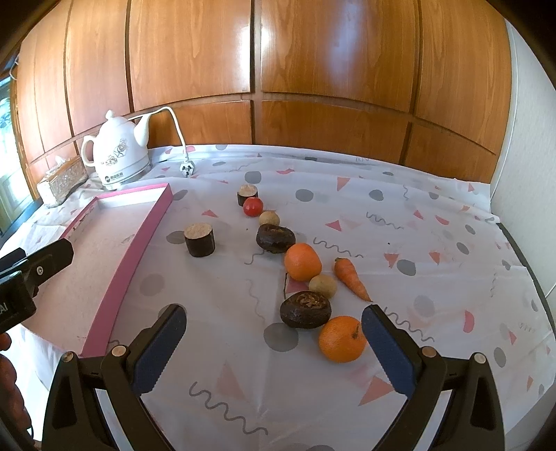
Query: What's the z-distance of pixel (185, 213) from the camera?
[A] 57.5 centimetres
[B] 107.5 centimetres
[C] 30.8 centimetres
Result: [C]
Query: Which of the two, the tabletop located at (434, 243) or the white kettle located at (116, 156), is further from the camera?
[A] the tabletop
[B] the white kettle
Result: [B]
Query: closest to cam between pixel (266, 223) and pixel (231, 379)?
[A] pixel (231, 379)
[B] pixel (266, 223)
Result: [A]
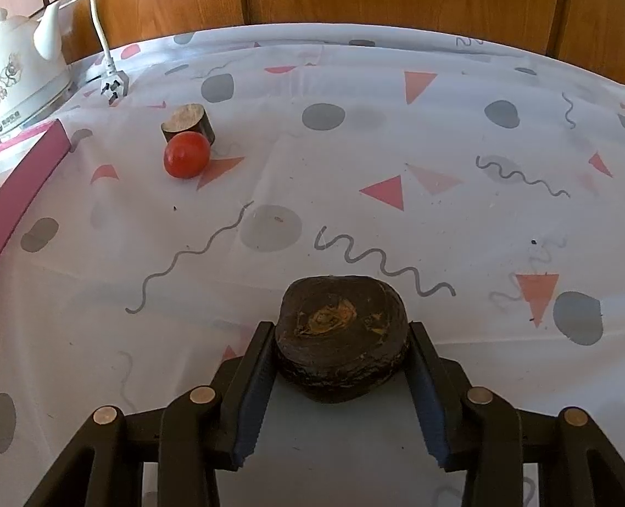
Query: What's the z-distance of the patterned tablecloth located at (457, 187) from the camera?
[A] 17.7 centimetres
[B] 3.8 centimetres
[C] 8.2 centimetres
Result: [A]
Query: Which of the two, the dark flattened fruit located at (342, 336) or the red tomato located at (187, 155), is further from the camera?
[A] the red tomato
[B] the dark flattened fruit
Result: [A]
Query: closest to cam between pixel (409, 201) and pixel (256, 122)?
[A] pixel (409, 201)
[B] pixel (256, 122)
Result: [A]
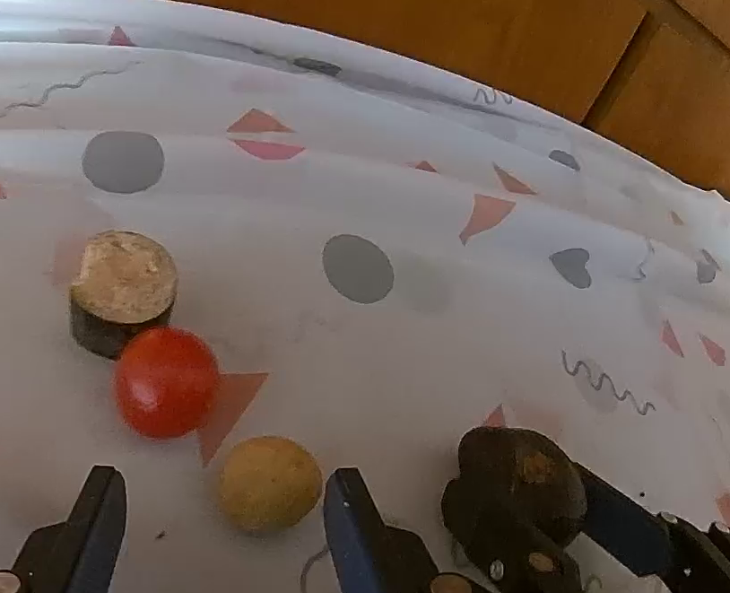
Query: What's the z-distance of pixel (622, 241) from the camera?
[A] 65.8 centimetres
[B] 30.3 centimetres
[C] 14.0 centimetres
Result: [B]
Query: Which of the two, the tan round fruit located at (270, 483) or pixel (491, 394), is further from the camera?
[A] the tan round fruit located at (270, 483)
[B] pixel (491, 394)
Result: [B]
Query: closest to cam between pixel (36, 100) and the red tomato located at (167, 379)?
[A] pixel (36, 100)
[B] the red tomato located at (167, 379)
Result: [B]
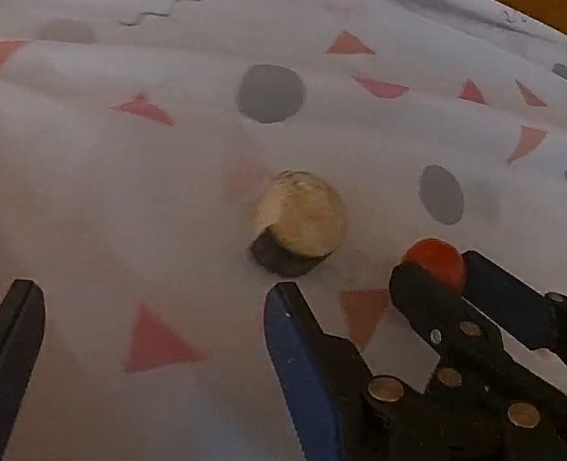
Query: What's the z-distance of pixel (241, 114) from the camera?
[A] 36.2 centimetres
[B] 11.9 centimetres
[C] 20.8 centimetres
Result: [C]
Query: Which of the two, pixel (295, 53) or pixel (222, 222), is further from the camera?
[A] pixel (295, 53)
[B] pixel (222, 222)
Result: [A]
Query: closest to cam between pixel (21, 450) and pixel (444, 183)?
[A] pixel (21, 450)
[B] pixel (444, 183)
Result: [A]
